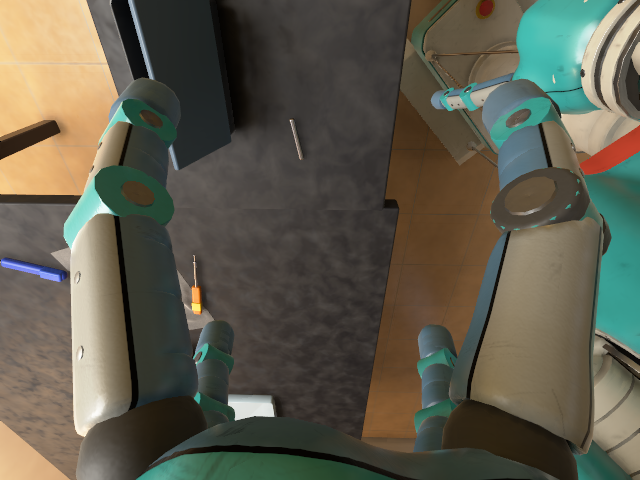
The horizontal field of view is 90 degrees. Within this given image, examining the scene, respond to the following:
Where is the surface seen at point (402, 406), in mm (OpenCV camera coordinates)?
(628, 1268, 2449)

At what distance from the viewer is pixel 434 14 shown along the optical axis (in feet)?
2.975

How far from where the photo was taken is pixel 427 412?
4.39 inches

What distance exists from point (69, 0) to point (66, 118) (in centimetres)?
41.2

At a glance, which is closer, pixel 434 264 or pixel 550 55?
pixel 550 55

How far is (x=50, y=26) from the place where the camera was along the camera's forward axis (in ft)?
3.545

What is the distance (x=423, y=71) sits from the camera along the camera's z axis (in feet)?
3.329

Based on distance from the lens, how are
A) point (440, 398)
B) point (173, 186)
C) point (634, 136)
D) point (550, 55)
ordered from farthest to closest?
point (173, 186) → point (634, 136) → point (550, 55) → point (440, 398)

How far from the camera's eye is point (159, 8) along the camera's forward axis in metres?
0.326

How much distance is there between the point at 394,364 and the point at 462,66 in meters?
1.806

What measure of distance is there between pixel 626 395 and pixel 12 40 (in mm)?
1760

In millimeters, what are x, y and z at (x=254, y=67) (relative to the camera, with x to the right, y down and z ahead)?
(-97, -255, 476)

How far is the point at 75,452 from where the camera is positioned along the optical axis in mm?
1297

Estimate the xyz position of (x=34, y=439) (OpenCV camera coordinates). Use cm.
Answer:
(-109.8, 76.7, 123.6)

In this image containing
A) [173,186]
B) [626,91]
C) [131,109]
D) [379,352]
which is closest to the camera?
[131,109]

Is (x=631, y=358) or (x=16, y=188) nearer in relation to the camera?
(x=631, y=358)

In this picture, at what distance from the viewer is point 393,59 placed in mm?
465

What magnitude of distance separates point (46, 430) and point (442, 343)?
1633mm

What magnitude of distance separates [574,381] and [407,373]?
94.50 inches

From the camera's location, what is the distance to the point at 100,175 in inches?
2.27

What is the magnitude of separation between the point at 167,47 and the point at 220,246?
0.396 m

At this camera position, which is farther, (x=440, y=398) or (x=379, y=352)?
(x=379, y=352)

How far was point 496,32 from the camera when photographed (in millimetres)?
860
